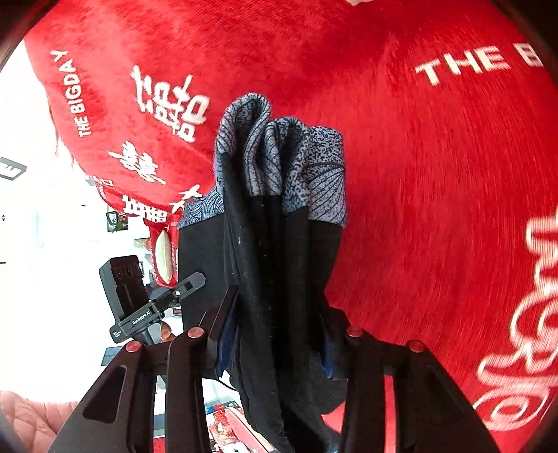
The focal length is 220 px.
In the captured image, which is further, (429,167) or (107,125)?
(107,125)

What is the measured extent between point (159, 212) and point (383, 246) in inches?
49.04

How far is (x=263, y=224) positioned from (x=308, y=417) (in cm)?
12.6

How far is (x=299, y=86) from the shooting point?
20.6 centimetres

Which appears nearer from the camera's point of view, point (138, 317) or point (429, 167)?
point (429, 167)

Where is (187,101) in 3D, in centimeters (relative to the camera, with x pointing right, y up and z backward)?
(-11.9, 18.3, -23.4)

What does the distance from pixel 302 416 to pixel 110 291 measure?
9.77 inches

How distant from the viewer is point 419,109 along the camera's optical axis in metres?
0.129

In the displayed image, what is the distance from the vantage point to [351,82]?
7.12 inches

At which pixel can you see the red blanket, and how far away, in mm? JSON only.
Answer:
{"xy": [436, 174], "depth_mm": 128}

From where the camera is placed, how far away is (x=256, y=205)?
0.351 feet

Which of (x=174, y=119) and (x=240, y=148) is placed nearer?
(x=240, y=148)

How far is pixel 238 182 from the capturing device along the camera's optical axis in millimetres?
102

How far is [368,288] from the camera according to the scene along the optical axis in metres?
0.189

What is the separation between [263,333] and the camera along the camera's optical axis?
10.5 centimetres

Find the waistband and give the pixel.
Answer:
(279, 153)

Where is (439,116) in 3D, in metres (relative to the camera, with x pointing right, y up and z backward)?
(0.134, 0.097, -0.114)

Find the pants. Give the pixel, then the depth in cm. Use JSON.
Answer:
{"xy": [279, 265], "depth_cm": 10.8}

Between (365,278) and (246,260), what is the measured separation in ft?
0.453

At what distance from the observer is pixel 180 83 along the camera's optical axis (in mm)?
197
